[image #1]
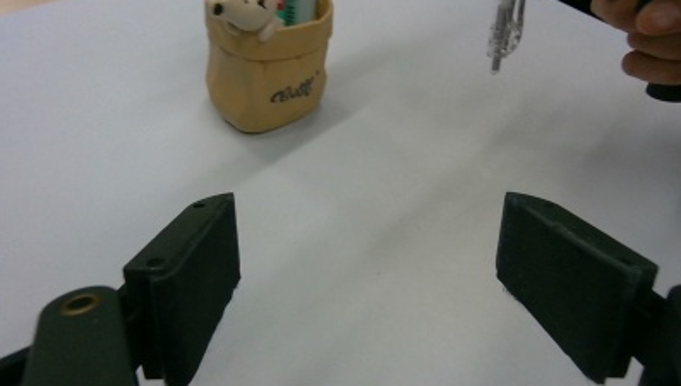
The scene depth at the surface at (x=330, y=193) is 24.0 cm.
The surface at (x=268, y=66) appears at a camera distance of 21.6 cm.
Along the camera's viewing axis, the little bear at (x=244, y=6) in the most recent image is 18.0 cm out.
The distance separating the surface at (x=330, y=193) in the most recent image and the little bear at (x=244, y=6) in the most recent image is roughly 11.7 cm.
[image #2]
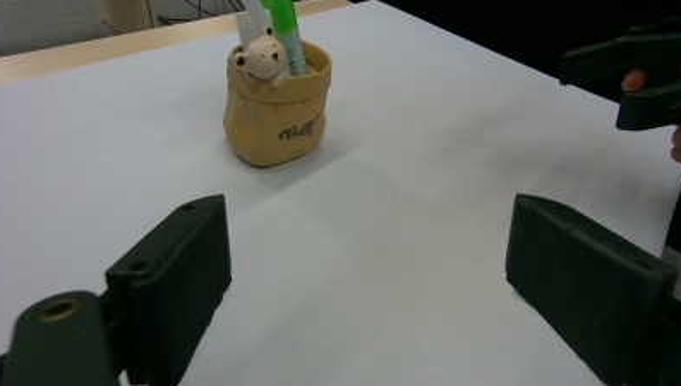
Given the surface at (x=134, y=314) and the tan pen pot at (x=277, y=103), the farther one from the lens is the tan pen pot at (x=277, y=103).
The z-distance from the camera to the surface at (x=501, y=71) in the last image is 51.6 cm.
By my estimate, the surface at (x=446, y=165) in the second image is 34.0 cm from the camera.
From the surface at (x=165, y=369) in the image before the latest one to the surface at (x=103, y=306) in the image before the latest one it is 1.7 cm.
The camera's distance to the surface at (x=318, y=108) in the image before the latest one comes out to 28.5 cm.
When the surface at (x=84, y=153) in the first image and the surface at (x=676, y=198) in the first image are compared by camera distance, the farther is the surface at (x=676, y=198) in the first image.
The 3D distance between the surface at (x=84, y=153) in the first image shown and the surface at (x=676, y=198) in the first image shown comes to 42.7 cm.
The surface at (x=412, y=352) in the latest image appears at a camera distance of 20.9 cm.
